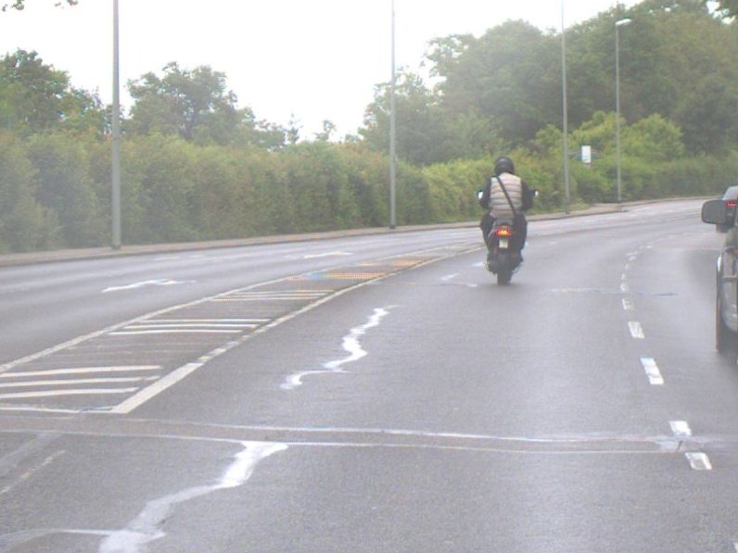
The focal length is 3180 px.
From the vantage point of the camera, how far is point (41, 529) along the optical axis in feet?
43.2

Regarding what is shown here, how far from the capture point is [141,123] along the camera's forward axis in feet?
225

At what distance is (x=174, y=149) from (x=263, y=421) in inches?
2356

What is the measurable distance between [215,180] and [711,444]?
62.0m

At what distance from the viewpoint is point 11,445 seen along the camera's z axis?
16.9 metres

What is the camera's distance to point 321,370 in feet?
74.6

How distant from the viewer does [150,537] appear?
42.8ft

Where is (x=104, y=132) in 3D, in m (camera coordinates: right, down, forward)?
(-6.15, -3.31, 73.70)

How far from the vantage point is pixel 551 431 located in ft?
60.5

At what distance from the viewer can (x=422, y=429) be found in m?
18.1

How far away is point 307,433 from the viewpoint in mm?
18218

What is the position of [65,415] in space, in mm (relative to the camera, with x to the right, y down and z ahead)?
(-1787, 815, 18683)

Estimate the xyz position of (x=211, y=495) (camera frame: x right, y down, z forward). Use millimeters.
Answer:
(-725, 998, 14636)

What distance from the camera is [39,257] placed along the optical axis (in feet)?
187

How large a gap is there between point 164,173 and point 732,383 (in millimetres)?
54574
